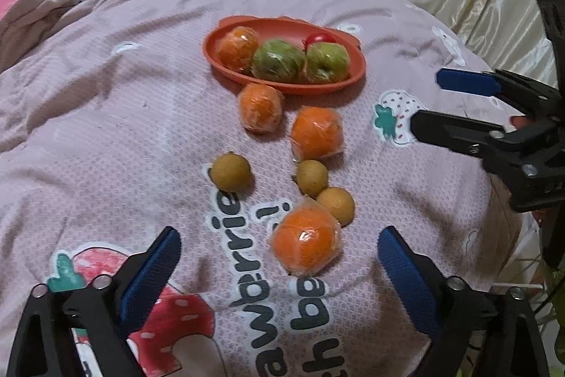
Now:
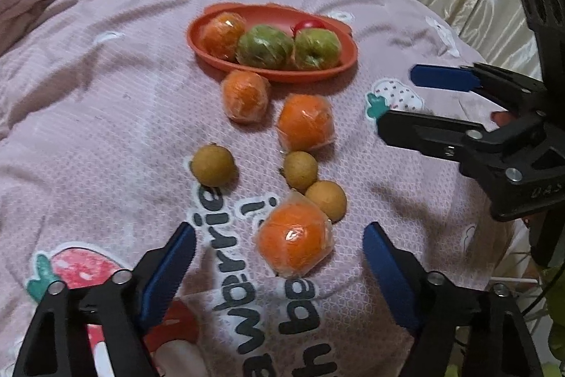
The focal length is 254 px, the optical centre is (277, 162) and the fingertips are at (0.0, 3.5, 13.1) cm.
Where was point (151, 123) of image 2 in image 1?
[171, 132]
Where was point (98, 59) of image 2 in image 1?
[117, 69]
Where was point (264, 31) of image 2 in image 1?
[277, 45]
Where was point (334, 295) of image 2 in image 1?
[342, 293]
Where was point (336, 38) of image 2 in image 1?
[345, 52]
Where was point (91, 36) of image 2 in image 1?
[109, 46]
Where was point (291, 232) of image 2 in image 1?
[303, 234]
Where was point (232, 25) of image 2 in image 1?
[246, 39]
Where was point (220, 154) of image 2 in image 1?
[237, 162]
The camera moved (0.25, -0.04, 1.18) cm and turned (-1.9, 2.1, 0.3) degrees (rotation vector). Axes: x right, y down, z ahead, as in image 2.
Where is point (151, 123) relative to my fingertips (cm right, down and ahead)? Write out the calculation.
Same point in image 1: (171, 132)
Lens distortion: too large to triangulate
Depth ≈ 15.4 cm
Right of the camera ≈ -8.5 cm
Down from the camera ≈ -2.6 cm
From the fingertips = (right, down, depth) − fingertips = (-8.5, -2.6, 15.4) − (0.0, 3.5, 13.1) = (-8.5, -6.1, 2.3) cm
Would closing now pinch that exact spot? no
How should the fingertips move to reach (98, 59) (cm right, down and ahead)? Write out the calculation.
Same point in image 1: (117, 69)
Lens distortion: too large to triangulate
Depth ≈ 17.0 cm
Right of the camera ≈ -15.9 cm
Down from the camera ≈ -9.1 cm
From the fingertips = (right, down, depth) − fingertips = (-15.9, -9.1, 17.0) − (0.0, 3.5, 13.1) = (-15.9, -12.6, 3.9) cm
Would closing now pinch that exact spot? no
